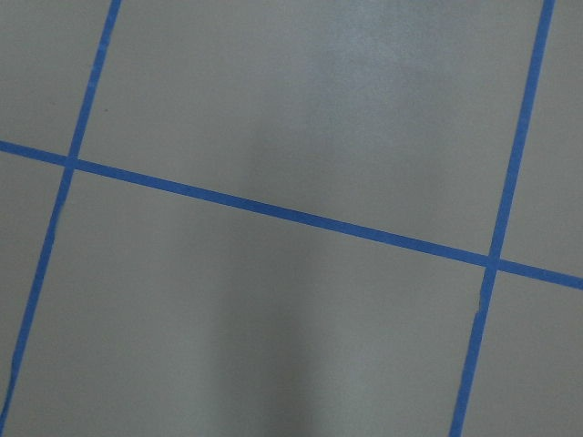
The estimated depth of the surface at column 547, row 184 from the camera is 37.2 centimeters.
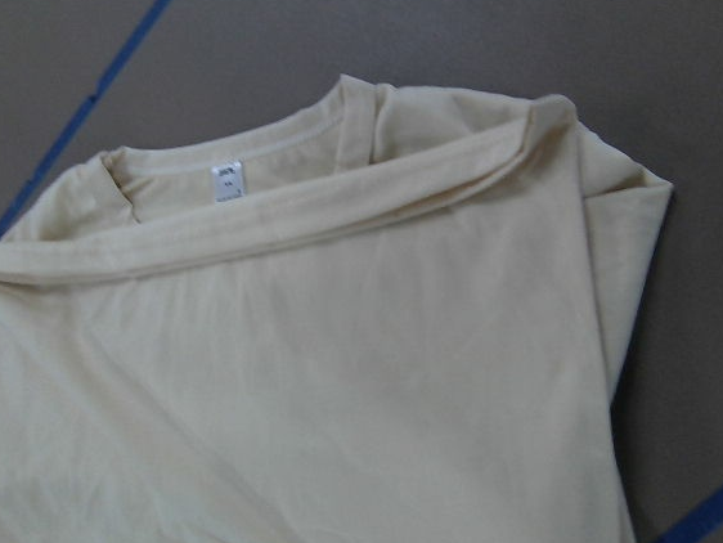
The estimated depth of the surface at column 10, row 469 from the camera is 38.3 centimeters.
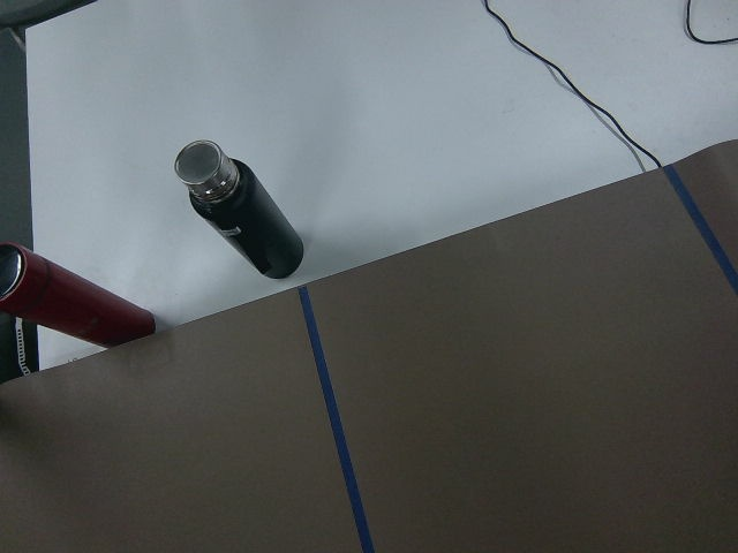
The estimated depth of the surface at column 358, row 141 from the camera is 74.6 centimeters.
